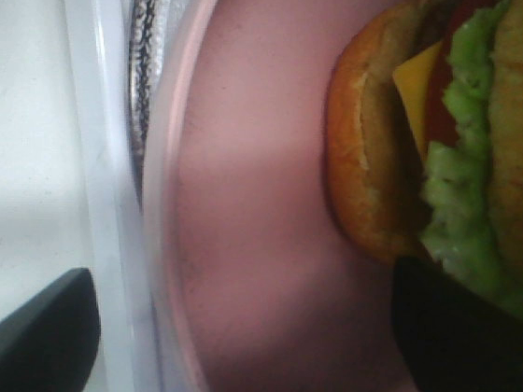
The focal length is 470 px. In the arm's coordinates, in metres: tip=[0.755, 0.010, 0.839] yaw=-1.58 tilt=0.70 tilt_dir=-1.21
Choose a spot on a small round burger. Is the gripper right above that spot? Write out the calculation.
Small round burger: pixel (434, 143)
Spot straight below the gripper: (207, 279)
Offset right in the picture: about 0.044 m
Offset up in the picture: about 0.039 m
Picture right, in the arm's axes = (cos(yaw), sin(yaw)) = (cos(-1.58), sin(-1.58)) = (-0.009, -1.000)
Picture up, in the arm's axes = (-sin(yaw), cos(yaw)) = (1.000, -0.009)
Move = offset right * picture right + offset up * picture up = 0.044 * (-0.009, -1.000) + 0.039 * (1.000, -0.009) = (0.039, -0.044) m
Goal = tip + move = (0.755, 0.010) + (0.039, -0.044) = (0.794, -0.034) m
Distance to move = sqrt(0.039^2 + (-0.044)^2) = 0.059 m
Lined up (within 0.02 m)? 0.059 >= 0.02, so no
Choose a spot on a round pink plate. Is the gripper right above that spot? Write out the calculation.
Round pink plate: pixel (257, 246)
Spot straight below the gripper: (207, 279)
Offset right in the picture: about 0.022 m
Offset up in the picture: about 0.005 m
Picture right, in the arm's axes = (cos(yaw), sin(yaw)) = (cos(-1.58), sin(-1.58)) = (-0.009, -1.000)
Picture up, in the arm's axes = (-sin(yaw), cos(yaw)) = (1.000, -0.009)
Move = offset right * picture right + offset up * picture up = 0.022 * (-0.009, -1.000) + 0.005 * (1.000, -0.009) = (0.005, -0.022) m
Goal = tip + move = (0.755, 0.010) + (0.005, -0.022) = (0.760, -0.012) m
Distance to move = sqrt(0.005^2 + (-0.022)^2) = 0.023 m
Lined up (within 0.02 m)? 0.023 >= 0.02, so no
